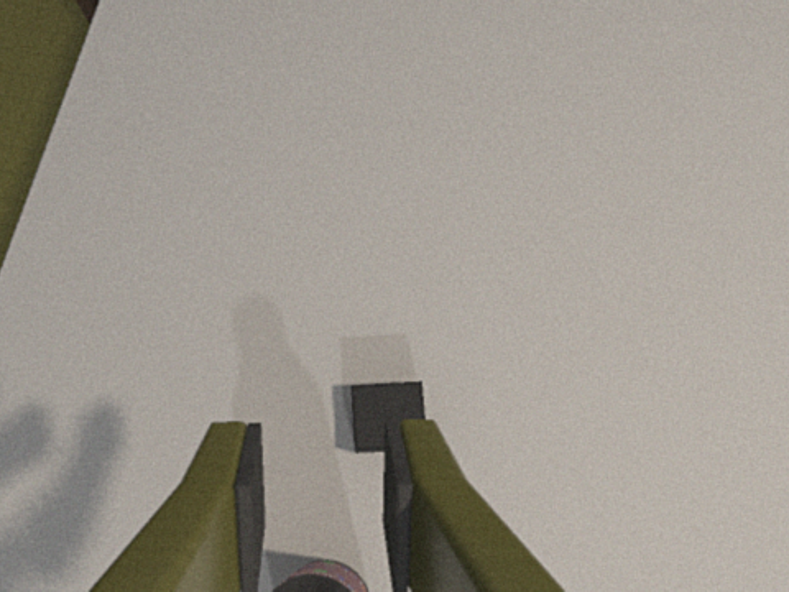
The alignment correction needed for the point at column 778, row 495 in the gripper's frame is 27.0 centimeters right and 16.9 centimeters down.
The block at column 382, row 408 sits 40.9 centimeters from the camera.
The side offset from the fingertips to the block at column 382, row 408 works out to 3.6 centimeters right.
